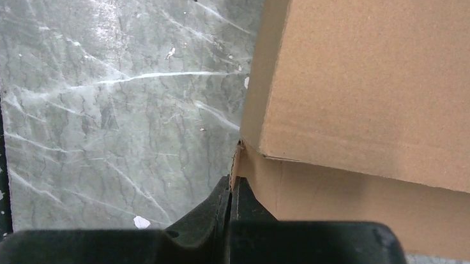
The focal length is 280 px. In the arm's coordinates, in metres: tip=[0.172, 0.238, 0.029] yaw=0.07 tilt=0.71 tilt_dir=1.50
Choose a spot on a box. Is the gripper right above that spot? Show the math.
Box: pixel (377, 124)
Going straight down, the gripper lands at: (232, 173)
Gap right in the picture ≈ 0.053 m
Gap up in the picture ≈ 0.034 m
Picture right, in the arm's axes = (cos(yaw), sin(yaw)) = (cos(0.07), sin(0.07)) = (0.998, 0.070)
Picture up, in the arm's axes = (-sin(yaw), cos(yaw)) = (-0.070, 0.998)
Move = gap right · picture right + gap up · picture up = 0.053 · (0.998, 0.070) + 0.034 · (-0.070, 0.998) = (0.051, 0.038) m
New position = tip + move = (0.172, 0.238) + (0.051, 0.038) = (0.223, 0.276) m
Length of the move = √(0.051² + 0.038²) = 0.064 m
Lined up (within 0.02 m)? 0.064 ≥ 0.02, so no
